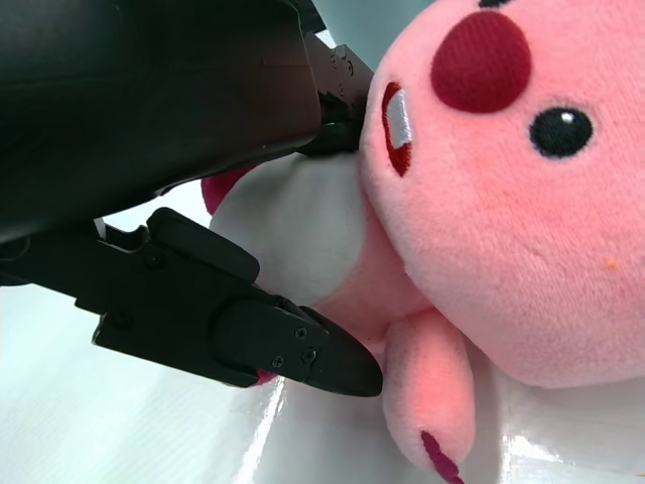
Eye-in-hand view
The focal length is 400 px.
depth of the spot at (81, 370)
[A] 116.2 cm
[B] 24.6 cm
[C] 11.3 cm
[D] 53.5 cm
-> B
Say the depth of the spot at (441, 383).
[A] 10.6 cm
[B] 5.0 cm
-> A
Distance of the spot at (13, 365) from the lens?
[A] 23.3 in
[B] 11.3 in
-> B
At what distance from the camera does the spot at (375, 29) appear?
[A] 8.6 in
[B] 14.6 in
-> A
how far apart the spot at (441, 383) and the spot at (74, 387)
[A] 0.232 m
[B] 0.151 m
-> A
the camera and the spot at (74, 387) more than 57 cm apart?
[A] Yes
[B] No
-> B
